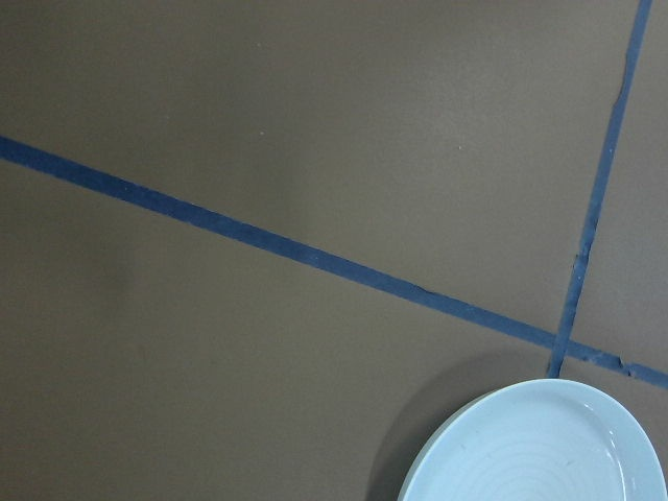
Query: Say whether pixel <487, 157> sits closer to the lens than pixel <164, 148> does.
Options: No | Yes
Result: No
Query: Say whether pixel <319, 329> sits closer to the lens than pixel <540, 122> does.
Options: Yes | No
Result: Yes
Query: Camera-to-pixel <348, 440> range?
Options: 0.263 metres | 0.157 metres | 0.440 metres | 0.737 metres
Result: 0.263 metres
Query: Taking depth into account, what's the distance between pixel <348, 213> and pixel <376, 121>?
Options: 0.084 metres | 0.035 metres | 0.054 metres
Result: 0.054 metres
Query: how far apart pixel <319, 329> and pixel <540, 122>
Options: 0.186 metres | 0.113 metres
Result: 0.186 metres
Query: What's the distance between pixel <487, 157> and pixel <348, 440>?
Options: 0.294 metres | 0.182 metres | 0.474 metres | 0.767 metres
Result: 0.182 metres
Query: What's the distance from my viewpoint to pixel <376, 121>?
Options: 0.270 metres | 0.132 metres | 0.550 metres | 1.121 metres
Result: 0.270 metres
